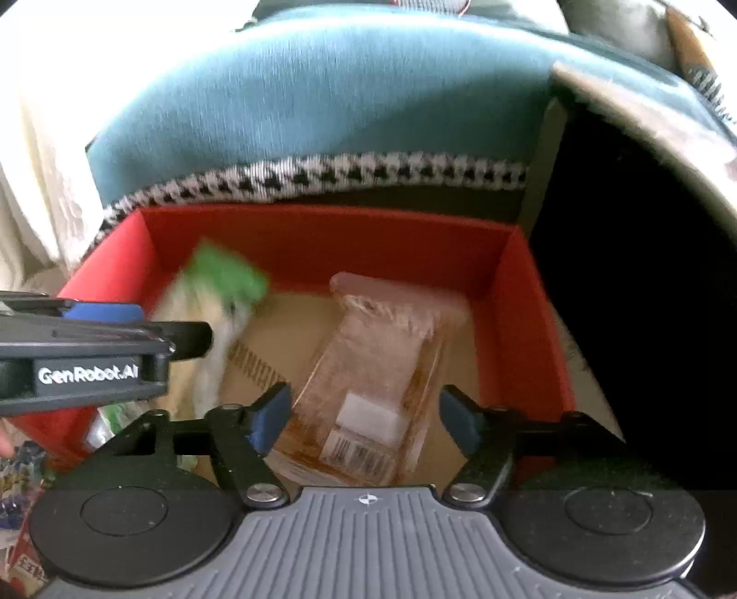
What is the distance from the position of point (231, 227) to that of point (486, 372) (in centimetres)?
19.1

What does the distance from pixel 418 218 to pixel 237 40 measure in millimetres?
191

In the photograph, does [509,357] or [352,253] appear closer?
[509,357]

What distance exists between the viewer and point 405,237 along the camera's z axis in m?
0.21

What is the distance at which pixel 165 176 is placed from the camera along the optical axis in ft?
0.65

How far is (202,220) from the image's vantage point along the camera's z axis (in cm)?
21.5

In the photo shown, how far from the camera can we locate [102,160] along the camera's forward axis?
178 millimetres

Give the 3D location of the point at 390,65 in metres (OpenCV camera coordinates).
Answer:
(0.014, -0.155, 0.177)

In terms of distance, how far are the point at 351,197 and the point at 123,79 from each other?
0.24 meters

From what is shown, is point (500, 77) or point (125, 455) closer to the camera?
point (125, 455)

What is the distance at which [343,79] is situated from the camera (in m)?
0.18

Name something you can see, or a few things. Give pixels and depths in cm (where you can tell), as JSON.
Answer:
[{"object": "clear-wrapped snack pack", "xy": [373, 369]}, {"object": "red box", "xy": [323, 235], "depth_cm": 21.5}]

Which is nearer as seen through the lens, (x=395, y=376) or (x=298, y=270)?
(x=395, y=376)

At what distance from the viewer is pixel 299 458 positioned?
5.99 inches

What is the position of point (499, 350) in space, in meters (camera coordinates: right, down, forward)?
(0.078, 0.024, 0.194)

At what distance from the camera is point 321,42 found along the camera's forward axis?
173 millimetres

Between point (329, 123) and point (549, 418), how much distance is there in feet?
0.66

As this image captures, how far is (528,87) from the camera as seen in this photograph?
18.3 centimetres
